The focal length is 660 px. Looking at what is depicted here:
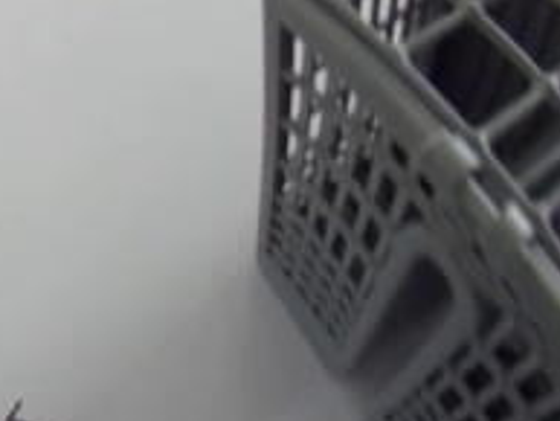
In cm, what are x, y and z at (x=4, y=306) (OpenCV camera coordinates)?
(-8.7, 3.1, 19.5)

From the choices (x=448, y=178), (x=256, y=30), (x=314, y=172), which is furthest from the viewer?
(x=256, y=30)

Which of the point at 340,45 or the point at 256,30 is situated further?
the point at 256,30

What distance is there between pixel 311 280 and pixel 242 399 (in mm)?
44

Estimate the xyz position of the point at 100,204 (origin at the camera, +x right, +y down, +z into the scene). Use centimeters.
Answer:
(-6.1, -0.2, 21.6)

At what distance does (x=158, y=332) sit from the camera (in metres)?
0.196

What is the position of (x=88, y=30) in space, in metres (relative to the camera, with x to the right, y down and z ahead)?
(-0.075, -0.075, 0.256)

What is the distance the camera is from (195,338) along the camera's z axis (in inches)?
7.75

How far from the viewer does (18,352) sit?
7.42 inches

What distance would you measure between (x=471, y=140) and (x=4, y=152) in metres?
0.186

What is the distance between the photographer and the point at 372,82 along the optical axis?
0.322 feet

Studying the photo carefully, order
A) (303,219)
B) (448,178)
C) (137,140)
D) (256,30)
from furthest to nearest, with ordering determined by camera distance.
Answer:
(256,30), (137,140), (303,219), (448,178)

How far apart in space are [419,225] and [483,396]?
0.117 ft

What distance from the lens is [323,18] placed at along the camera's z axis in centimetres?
10.3

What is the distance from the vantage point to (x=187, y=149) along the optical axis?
0.230 metres

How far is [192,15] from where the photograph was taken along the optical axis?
263 millimetres

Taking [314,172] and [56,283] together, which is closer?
[314,172]

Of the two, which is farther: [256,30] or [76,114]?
[256,30]

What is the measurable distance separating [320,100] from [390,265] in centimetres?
3.3

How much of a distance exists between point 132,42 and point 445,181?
0.631 ft

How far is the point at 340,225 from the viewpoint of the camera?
13.2 centimetres

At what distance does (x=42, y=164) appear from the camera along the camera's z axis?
0.223 metres

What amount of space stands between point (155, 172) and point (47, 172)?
0.126 feet
